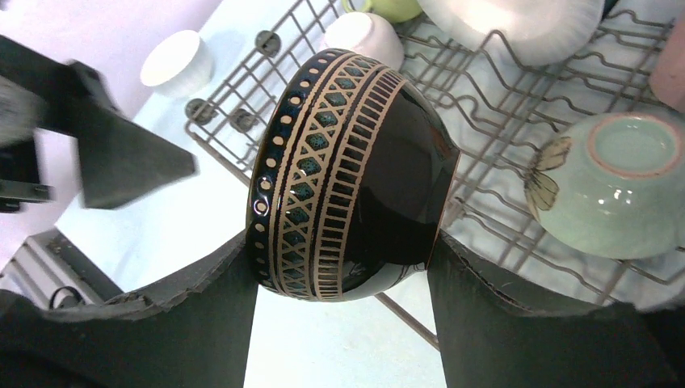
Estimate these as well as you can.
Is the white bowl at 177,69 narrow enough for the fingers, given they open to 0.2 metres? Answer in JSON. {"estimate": true}
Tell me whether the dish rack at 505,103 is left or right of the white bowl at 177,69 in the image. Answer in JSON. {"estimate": "right"}
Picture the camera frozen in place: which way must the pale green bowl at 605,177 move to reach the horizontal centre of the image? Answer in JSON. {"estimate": "left"}
